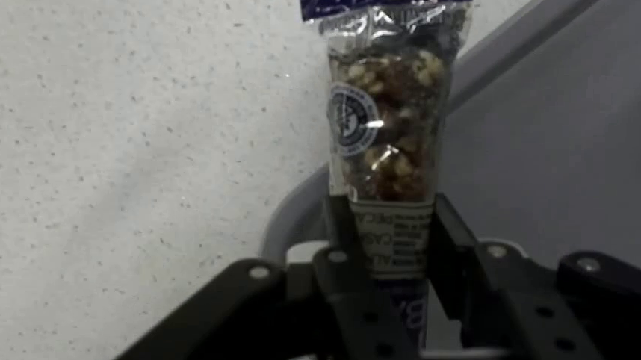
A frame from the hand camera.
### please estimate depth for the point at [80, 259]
Depth: 27.9 centimeters.

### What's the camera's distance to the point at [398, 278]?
Approximately 15.9 centimeters.

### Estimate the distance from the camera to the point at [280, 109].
Depth: 24.5 centimeters.

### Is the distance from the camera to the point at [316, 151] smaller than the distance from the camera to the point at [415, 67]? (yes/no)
no

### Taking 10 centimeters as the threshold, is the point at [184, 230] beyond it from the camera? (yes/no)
yes

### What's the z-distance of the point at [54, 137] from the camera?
25.5 centimeters, roughly.

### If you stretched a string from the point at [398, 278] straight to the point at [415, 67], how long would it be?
Straight line: 6.0 centimeters.

